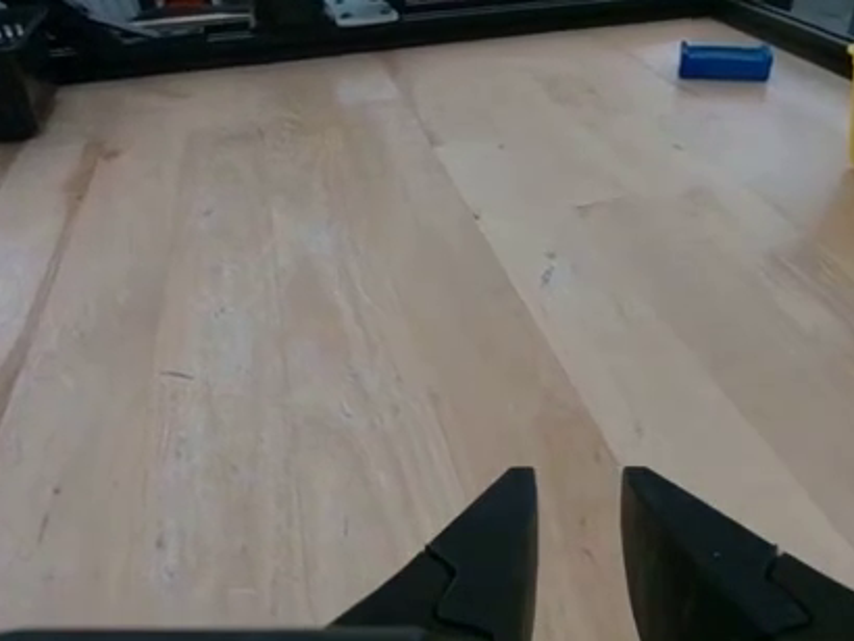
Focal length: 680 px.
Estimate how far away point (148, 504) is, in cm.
19.7
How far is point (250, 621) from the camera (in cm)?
16.9
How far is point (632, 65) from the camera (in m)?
0.499
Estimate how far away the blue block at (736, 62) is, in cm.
45.6
